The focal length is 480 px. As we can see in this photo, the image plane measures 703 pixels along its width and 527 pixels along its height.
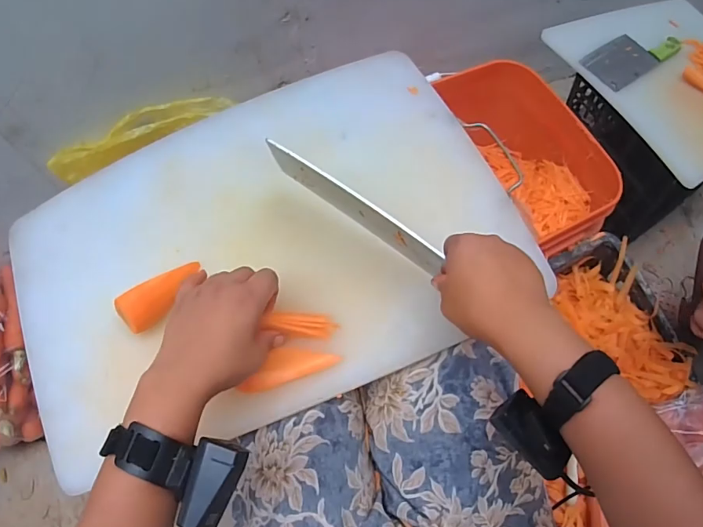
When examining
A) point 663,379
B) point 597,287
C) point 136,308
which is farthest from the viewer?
point 597,287

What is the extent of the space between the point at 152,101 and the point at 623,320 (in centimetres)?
80.6

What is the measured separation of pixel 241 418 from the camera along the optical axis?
1.390 feet

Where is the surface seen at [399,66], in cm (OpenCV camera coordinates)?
(6.6, -25.0, 57.2)

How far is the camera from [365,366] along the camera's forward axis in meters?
0.43

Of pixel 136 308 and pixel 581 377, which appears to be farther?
pixel 136 308

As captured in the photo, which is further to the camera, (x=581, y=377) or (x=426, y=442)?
(x=426, y=442)

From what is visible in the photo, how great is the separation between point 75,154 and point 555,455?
783mm

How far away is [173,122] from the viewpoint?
2.323 feet

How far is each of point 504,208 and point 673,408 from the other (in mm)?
374

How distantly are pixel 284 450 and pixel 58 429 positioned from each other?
247mm

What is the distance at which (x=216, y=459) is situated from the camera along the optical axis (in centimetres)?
29.7

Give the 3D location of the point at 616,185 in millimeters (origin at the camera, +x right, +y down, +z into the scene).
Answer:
(402, -131, 647)

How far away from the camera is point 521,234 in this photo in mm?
476

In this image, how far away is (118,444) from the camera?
0.947 ft

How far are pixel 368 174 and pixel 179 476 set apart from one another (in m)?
0.34

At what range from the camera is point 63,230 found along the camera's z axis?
0.48 metres

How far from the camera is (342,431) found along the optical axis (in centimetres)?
44.0

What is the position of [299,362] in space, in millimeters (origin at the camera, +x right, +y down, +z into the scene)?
(-48, 91, 436)

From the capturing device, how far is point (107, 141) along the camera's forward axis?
2.274 feet

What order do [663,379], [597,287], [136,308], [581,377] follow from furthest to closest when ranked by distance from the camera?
[597,287], [663,379], [136,308], [581,377]

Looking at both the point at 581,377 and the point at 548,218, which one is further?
the point at 548,218

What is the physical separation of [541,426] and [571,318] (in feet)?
1.38
